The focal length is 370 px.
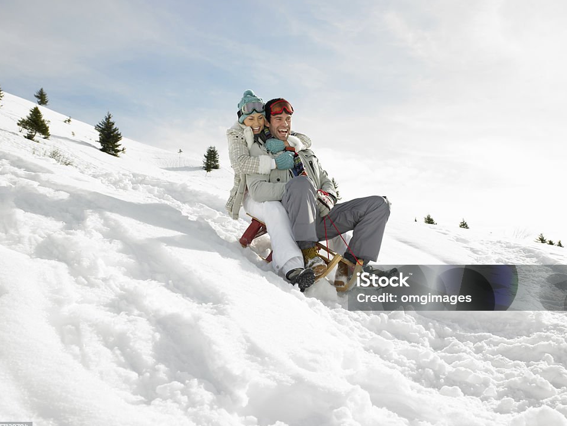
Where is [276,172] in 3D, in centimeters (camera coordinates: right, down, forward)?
(-6, -38, 345)

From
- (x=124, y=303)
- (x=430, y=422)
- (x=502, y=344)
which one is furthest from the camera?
(x=502, y=344)

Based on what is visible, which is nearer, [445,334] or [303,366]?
[303,366]

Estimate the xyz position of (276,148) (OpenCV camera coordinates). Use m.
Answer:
(-0.07, -0.62, 3.53)

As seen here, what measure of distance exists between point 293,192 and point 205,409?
6.32ft

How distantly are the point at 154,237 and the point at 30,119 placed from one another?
39.6ft

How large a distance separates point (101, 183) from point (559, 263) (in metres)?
5.69

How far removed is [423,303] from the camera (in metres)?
3.05

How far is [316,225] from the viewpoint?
3.44 metres

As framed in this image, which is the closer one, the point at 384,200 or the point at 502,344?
the point at 502,344

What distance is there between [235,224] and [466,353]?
8.66 ft

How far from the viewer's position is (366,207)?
127 inches

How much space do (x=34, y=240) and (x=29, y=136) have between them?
9.52 m

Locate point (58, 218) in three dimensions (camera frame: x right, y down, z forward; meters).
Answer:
(-1.54, 0.04, 2.53)

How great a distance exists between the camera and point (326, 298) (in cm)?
293

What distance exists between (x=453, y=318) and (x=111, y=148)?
17521 millimetres

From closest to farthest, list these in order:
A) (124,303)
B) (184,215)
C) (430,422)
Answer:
(430,422)
(124,303)
(184,215)

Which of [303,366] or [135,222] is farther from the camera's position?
[135,222]

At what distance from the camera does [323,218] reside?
11.2 ft

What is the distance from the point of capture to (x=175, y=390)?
54.8 inches

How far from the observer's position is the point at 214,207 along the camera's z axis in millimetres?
4999

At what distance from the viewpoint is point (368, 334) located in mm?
2405

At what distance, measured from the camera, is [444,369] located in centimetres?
203
